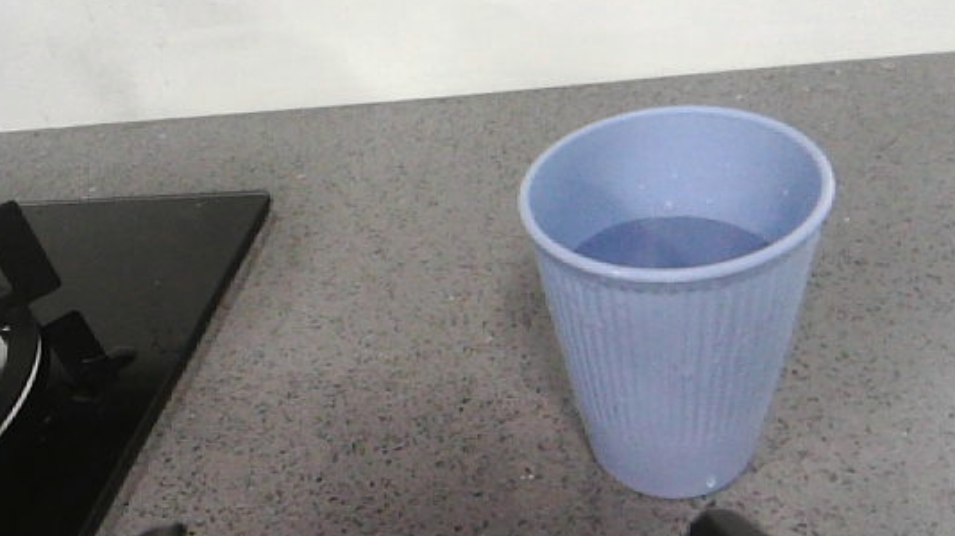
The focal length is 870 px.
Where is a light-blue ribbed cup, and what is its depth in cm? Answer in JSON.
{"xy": [675, 352], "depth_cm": 23.2}
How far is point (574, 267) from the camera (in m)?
0.222
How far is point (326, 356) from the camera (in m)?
0.377
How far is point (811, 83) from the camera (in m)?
0.462
